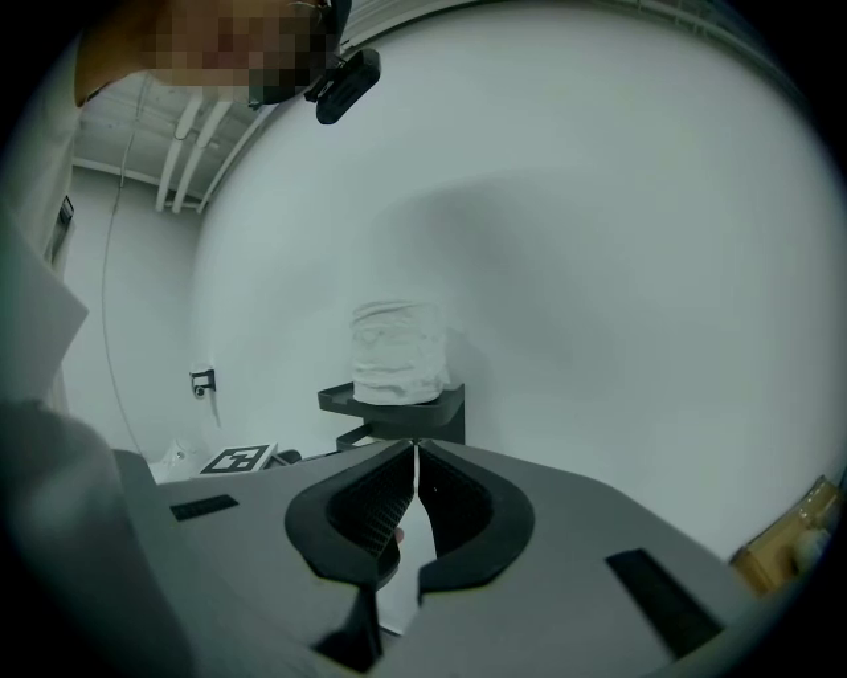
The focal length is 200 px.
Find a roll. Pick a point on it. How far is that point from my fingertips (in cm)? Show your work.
Where the fingertips would meet: pixel (412, 433), depth: about 10.7 cm
Roll: pixel (396, 350), depth: about 18.0 cm
Ahead = object depth - fingertip depth = 18.0 - 10.7 = 7.3 cm
Right of the fingertips: about -1.9 cm
Down from the fingertips: about -4.3 cm
Straight-line distance = sqrt(ahead^2 + right^2 + down^2) = sqrt(7.3^2 + (-1.9)^2 + (-4.3)^2) = 8.7 cm
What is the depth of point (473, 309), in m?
0.239
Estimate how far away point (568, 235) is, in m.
0.190
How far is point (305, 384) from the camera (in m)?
0.361
